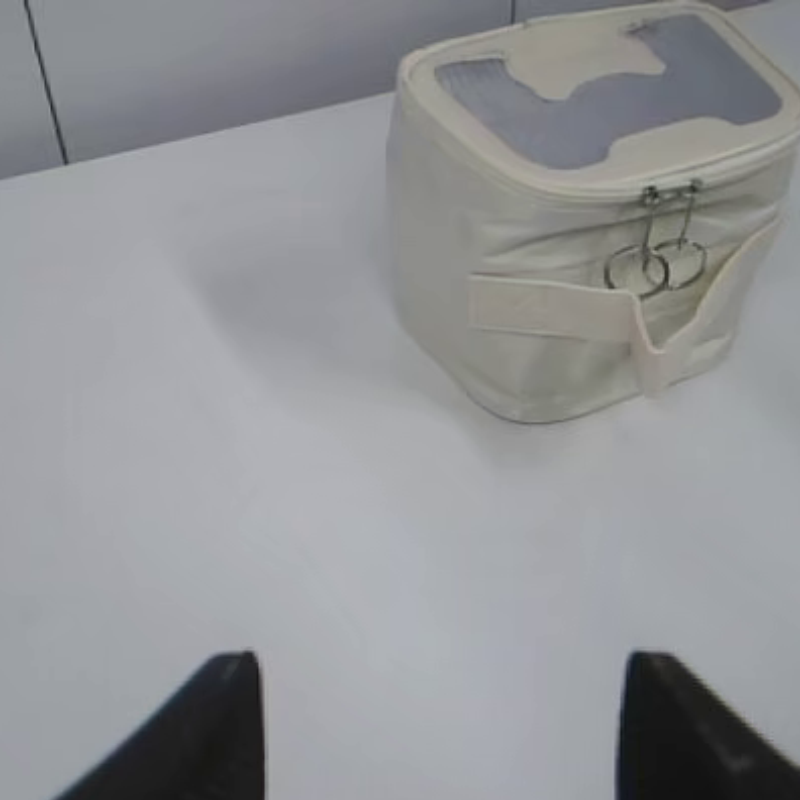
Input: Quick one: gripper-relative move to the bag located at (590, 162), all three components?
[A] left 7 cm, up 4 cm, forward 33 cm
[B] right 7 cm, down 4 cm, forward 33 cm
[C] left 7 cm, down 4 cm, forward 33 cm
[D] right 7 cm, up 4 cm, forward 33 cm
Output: [D]
